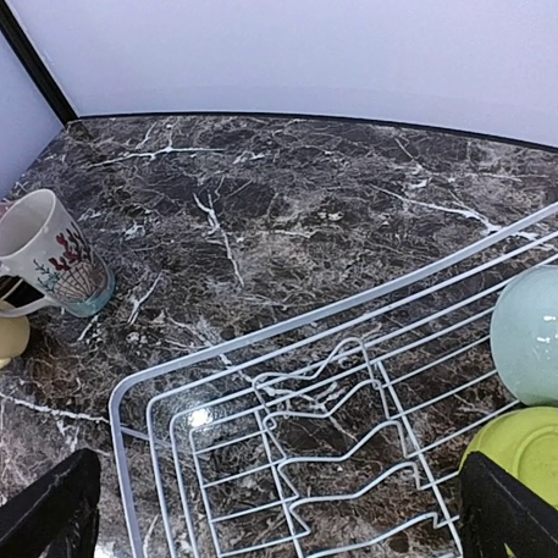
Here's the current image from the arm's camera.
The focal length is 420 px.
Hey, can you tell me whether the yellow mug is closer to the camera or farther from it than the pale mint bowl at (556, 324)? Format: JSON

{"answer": "farther"}

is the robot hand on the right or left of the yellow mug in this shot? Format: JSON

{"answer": "right"}

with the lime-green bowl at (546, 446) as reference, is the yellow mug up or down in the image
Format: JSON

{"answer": "up"}

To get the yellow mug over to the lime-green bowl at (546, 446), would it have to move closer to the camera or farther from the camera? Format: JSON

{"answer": "closer"}

